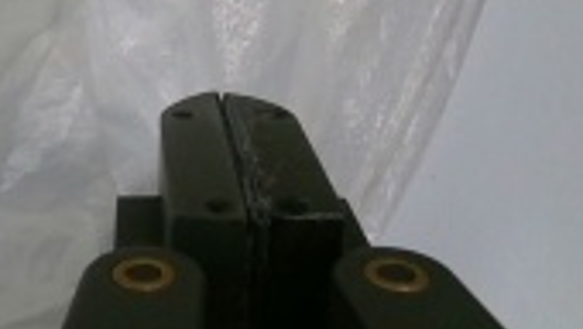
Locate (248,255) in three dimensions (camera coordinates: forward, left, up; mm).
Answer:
(81, 5, -10)

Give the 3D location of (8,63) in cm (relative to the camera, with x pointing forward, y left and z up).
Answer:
(17.2, 6.9, 2.5)

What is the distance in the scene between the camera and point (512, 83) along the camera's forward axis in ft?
0.684

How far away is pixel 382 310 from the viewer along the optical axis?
0.069m

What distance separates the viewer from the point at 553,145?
0.205 metres

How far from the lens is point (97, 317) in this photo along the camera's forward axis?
6.5 cm

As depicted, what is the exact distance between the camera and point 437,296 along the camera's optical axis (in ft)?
0.237

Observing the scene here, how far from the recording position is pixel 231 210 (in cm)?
8.1

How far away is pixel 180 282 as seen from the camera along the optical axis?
0.072 metres

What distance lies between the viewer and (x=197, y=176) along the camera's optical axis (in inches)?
3.43

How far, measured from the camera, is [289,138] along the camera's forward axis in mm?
97

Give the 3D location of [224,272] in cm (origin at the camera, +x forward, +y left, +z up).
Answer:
(8.0, 0.7, -1.2)
